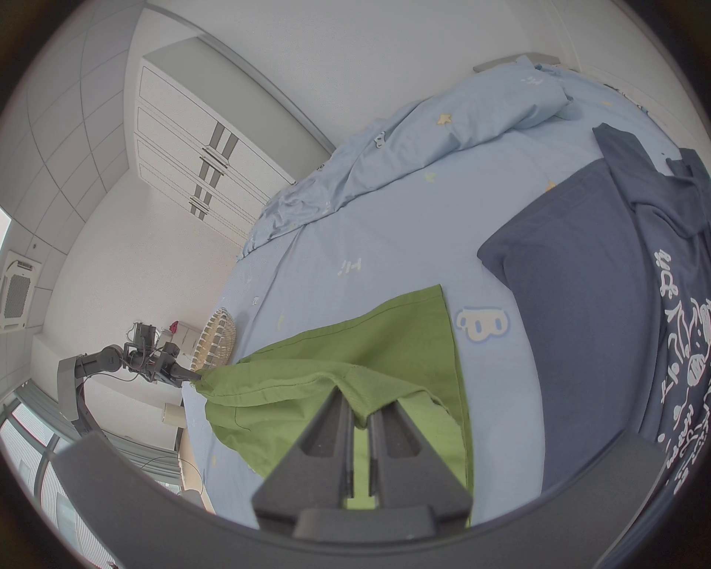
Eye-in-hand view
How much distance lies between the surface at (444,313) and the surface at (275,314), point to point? 38.1 cm
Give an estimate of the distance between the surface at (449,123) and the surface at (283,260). 55.6 cm
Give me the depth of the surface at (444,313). 18.7 cm
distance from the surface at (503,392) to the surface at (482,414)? 2.5 cm
